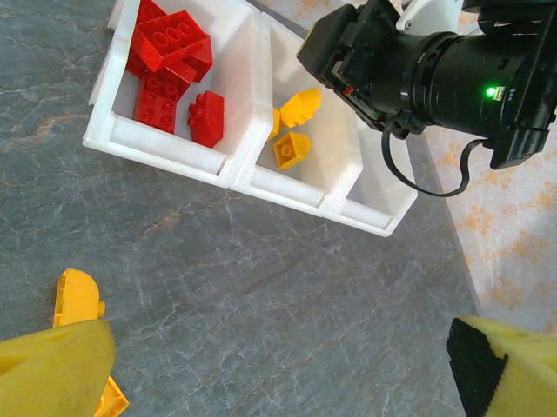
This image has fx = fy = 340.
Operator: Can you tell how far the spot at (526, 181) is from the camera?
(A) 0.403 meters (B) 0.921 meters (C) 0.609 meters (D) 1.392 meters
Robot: C
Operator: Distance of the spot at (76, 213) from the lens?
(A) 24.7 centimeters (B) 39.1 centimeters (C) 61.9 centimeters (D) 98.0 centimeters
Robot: A
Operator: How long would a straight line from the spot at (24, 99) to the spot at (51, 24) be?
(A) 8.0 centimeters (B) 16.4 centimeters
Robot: A
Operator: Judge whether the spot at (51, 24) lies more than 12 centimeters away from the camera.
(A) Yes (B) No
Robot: A
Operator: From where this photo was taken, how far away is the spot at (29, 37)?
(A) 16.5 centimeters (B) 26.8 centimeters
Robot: B
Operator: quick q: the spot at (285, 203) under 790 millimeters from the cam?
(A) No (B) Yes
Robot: B
